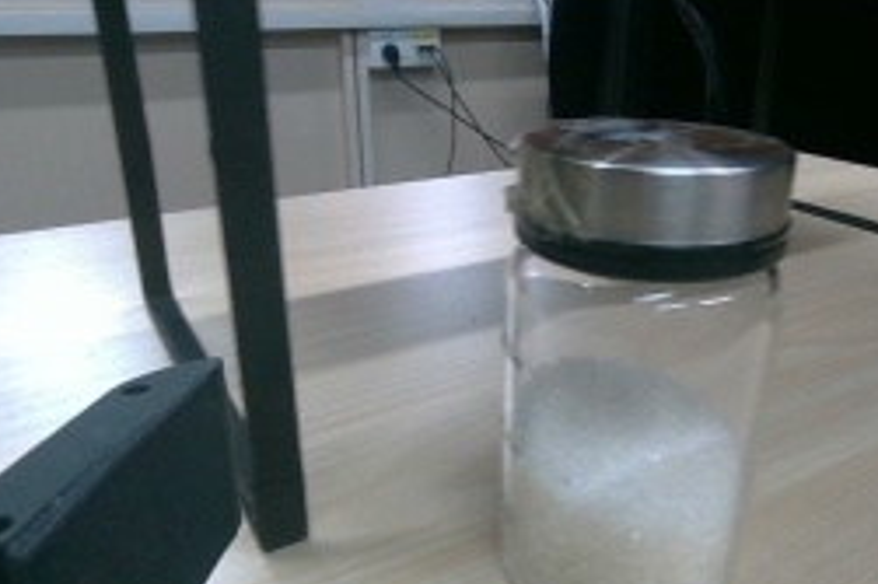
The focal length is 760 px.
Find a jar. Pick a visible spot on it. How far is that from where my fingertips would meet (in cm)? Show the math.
Where the fingertips would meet: at (586, 373), depth ≈ 11.2 cm
Jar: at (648, 201), depth ≈ 16.2 cm
Ahead = object depth − fingertip depth = 16.2 − 11.2 = 5.0 cm
Right of the fingertips ≈ 1.8 cm
Down from the fingertips ≈ -3.4 cm
Total distance = √(ahead² + right² + down²) = √(5.0² + 1.8² + (-3.4)²) = 6.3 cm
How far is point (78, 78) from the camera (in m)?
1.311
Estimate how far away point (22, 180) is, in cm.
131.4
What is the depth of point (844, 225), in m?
0.608
